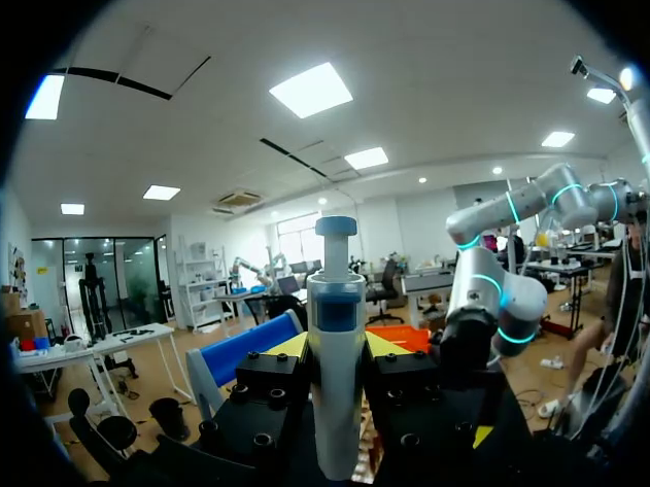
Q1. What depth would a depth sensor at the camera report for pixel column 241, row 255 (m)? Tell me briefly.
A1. Its depth is about 5.63 metres.

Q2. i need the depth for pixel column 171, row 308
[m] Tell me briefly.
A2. 4.66 metres, roughly.

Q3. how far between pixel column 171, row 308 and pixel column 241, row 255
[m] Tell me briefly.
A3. Best guess: 2.55 metres.

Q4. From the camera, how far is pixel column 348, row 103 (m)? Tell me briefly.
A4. Around 1.92 metres.

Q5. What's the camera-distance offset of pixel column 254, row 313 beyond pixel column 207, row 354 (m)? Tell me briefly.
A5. It's 1.29 metres farther away.

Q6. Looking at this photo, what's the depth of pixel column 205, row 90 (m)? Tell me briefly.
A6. The depth is 1.34 metres.

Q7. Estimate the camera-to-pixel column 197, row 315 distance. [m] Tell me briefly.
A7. About 3.83 metres.

